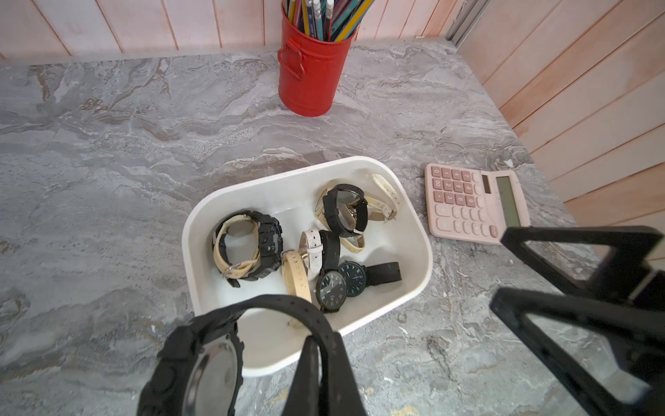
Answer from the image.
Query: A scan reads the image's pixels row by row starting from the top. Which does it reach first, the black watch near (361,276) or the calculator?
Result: The calculator
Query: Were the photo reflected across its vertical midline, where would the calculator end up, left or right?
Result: Left
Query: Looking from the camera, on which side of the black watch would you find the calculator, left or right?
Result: Right
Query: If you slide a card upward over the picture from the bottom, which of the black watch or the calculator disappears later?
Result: The calculator
